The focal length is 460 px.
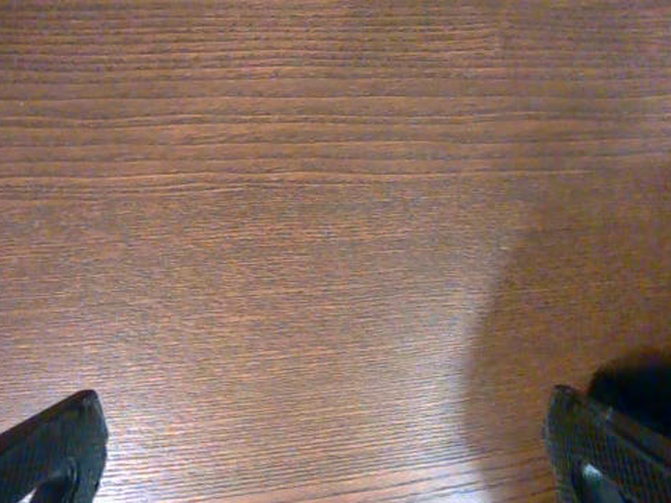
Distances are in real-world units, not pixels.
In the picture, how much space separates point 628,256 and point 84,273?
0.243 m

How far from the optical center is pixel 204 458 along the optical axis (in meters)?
0.207

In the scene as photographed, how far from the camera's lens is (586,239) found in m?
0.209

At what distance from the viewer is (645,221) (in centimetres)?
21.1

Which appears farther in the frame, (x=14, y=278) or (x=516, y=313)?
(x=516, y=313)

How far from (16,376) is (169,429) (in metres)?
0.069

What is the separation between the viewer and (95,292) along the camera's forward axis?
189mm

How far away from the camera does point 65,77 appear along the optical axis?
0.568 ft

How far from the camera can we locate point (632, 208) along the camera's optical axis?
0.209 m

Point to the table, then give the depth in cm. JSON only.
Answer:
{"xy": [298, 210], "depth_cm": 19.2}

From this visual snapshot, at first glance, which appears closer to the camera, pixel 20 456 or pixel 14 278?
pixel 20 456

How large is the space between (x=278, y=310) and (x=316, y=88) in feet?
0.311

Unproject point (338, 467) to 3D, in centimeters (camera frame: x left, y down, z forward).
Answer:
(-0.2, 10.3, 21.5)

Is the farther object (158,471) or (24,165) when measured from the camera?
(158,471)

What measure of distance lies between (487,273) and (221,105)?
0.136m

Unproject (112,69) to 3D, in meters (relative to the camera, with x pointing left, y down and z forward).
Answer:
(0.087, -0.071, 0.175)

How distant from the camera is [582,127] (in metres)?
0.200

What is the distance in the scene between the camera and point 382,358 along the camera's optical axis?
0.208 meters
